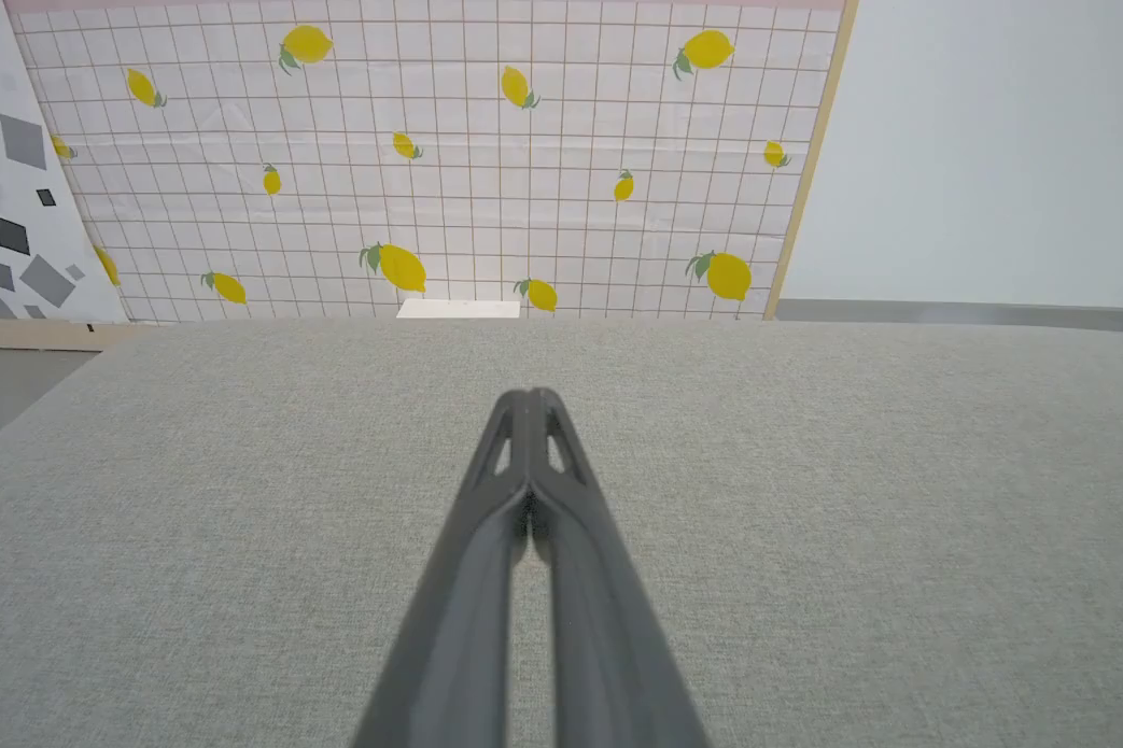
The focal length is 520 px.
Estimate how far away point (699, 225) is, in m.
0.888
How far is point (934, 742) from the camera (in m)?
0.177
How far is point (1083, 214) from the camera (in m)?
1.019
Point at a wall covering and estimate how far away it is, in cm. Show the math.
Position in the image: (337, 157)
Edges: (62, 161), (804, 158)
Size in the image = √((804 - 62)² + (161 - 158)²) = 742 px
Real size ≈ 122.3 cm
Distance = focal length × real size / size in the image = 520 × 122.3 / 742 = 85.7 cm
